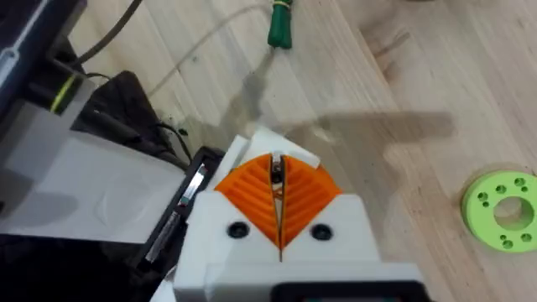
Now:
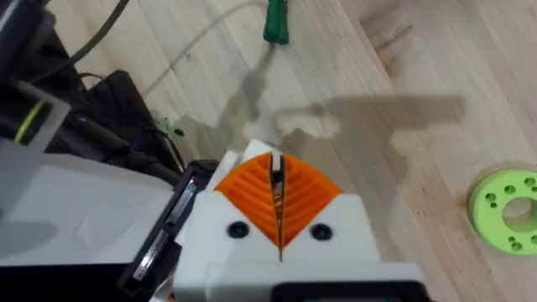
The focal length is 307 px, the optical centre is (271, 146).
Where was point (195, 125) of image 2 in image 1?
[199, 125]
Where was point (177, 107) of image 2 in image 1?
[181, 108]
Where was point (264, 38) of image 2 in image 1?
[268, 42]
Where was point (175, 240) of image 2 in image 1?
[185, 225]
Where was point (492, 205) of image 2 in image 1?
[485, 204]
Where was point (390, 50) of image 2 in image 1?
[388, 56]
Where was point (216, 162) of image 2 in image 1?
[224, 153]
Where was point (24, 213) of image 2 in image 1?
[51, 188]
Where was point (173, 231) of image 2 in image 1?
[184, 213]
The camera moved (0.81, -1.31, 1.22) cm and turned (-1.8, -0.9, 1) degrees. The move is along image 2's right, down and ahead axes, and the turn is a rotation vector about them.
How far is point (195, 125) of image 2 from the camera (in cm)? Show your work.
In image 1: (199, 125)
Lens distortion: small
Without the rotation = (199, 125) rotated by (1.8, 0.9, -1) degrees = (203, 117)
Shift in x = 203 - 195 = 8 px, too small to triangulate
Depth ≈ 40.6 cm
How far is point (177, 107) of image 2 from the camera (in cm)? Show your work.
In image 1: (181, 108)
Lens distortion: small
Without the rotation = (181, 108) rotated by (1.8, 0.9, -1) degrees = (185, 100)
Shift in x = 185 - 177 = 8 px, too small to triangulate
Depth ≈ 40.9 cm
